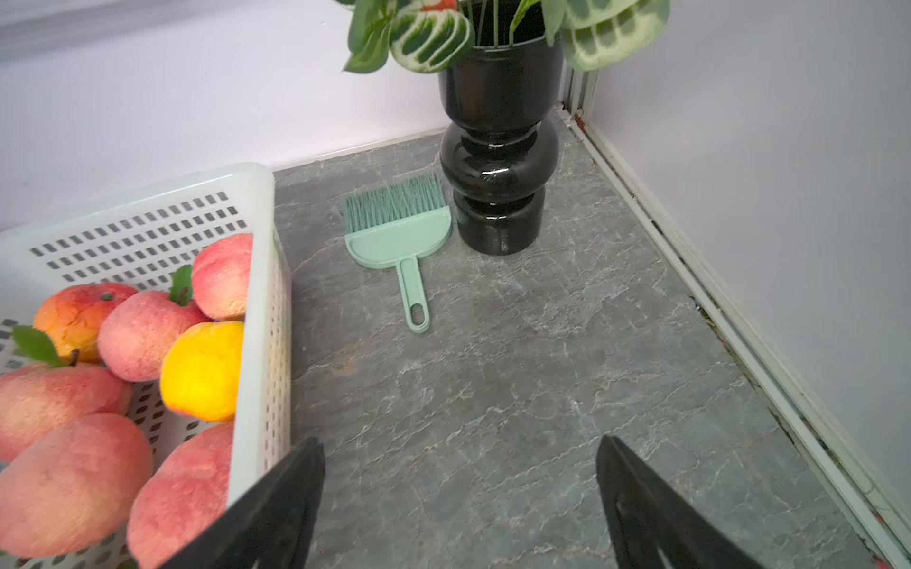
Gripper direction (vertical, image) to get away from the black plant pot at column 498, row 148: down.
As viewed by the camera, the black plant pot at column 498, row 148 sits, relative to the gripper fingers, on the right.
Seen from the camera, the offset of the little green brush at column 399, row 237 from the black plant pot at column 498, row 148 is 9.5 centimeters to the left, 5.2 centimeters down and 10.4 centimeters forward.
